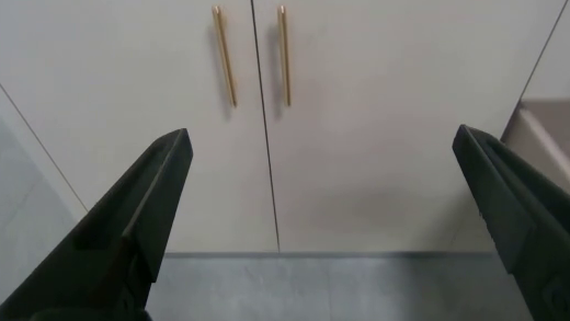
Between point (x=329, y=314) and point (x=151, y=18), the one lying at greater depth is point (x=329, y=314).
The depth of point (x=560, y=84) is 516 mm.
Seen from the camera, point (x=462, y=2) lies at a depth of 430 mm.
